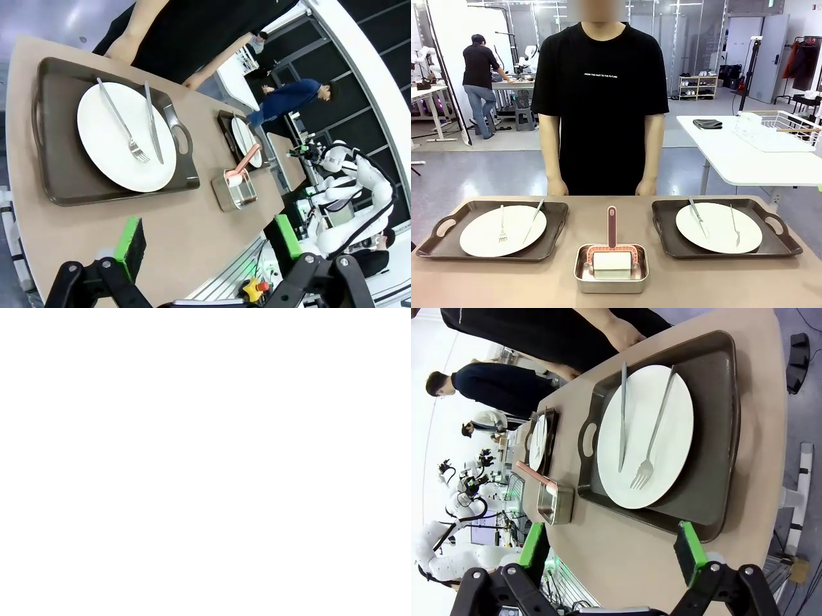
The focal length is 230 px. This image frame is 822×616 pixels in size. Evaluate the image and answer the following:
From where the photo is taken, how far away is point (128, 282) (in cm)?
8.3

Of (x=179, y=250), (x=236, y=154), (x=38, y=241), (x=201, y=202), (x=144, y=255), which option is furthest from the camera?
(x=236, y=154)

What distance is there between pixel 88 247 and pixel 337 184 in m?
2.473

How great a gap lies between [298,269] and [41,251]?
0.317 metres

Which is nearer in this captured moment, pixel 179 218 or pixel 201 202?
pixel 179 218

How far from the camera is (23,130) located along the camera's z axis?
28.6 centimetres

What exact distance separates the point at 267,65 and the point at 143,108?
14.987 feet

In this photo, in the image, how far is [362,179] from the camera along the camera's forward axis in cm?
95.1

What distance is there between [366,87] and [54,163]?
15.007ft

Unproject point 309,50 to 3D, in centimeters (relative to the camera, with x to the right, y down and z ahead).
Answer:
(206.4, -212.7, 395.8)

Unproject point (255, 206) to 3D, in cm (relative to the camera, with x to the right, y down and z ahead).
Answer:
(19.6, 18.9, 88.1)

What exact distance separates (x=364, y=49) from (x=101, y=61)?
14.962 feet

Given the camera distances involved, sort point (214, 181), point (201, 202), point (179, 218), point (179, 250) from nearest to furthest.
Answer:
point (179, 250) → point (179, 218) → point (201, 202) → point (214, 181)

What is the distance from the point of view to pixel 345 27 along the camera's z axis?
336.1 centimetres

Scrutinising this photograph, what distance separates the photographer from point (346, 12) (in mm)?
3260

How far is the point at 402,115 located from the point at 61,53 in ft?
15.241

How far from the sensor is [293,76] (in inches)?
166.91

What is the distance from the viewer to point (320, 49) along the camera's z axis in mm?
3828

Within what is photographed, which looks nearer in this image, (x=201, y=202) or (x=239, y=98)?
(x=201, y=202)

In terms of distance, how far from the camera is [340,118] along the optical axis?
3.836 meters

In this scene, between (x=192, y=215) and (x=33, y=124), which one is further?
(x=192, y=215)

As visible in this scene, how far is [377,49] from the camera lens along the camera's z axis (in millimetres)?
3086

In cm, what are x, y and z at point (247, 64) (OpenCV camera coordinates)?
(38.3, -84.3, 195.4)
